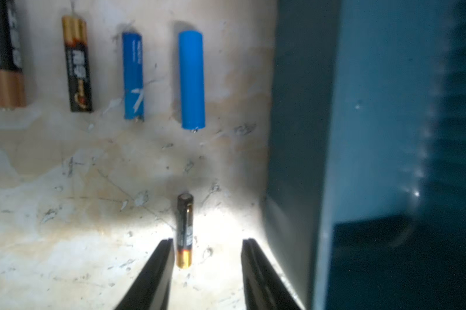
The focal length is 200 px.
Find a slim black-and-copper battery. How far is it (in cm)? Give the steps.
Pixel: (185, 232)
Endpoints: (184, 268), (185, 193)
Apparent size = sqrt((185 - 184)^2 + (268 - 193)^2) = 75 px
Real size: about 4.5 cm
Distance = focal length * real size / apparent size = 200 * 4.5 / 75 = 12.0 cm
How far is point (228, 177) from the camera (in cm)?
13.0
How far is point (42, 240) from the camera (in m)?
0.112
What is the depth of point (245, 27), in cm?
11.9
